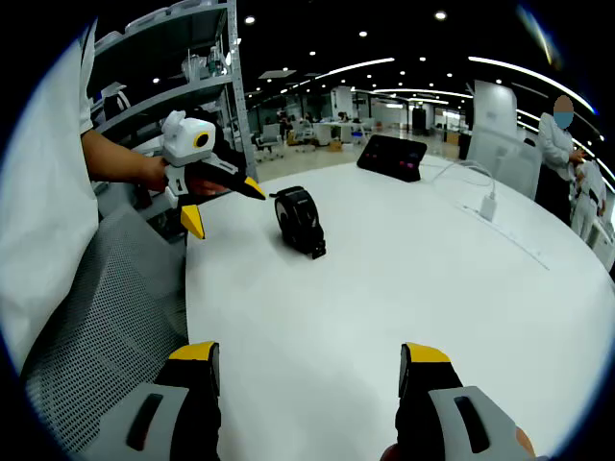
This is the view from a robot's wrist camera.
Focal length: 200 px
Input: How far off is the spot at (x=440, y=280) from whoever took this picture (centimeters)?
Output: 22.5 cm
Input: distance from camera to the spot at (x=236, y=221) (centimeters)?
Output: 42.8 cm
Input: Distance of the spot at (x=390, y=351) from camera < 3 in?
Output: nope
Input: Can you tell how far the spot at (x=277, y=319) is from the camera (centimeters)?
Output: 21.5 cm
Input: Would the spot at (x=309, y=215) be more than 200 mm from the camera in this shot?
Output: yep
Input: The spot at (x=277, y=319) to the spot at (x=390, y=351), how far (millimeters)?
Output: 126 mm
